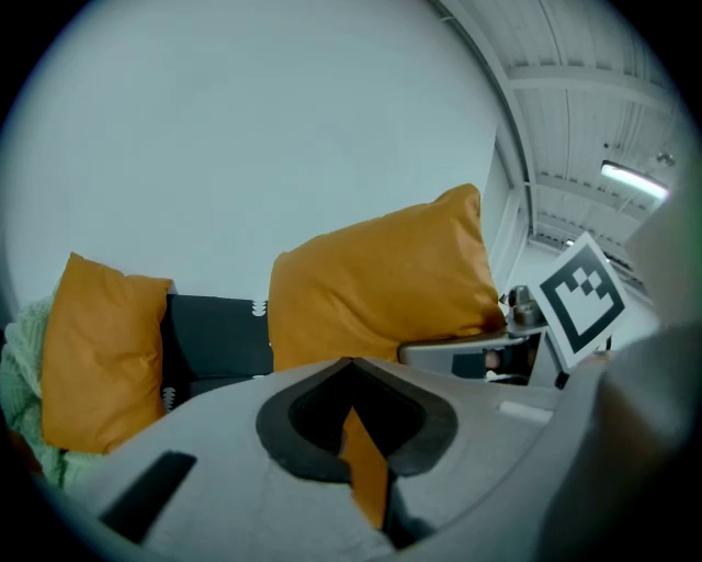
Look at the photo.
> Which of pixel [238, 367] and the wall near [274, 132] is at the front, depth-wise?
It's the wall near [274, 132].
> What's the depth to pixel [394, 132]?
Its depth is about 55.4 centimeters.
> what is distance of pixel [213, 188] to the camera
Somewhere near 36.7 centimeters.
> Check whether the distance from the camera to pixel [255, 261] exceeds 70 centimeters. Yes or no?
No
> What's the distance to pixel [259, 340] from the camera position?
Roughly 57.2 centimeters from the viewpoint.
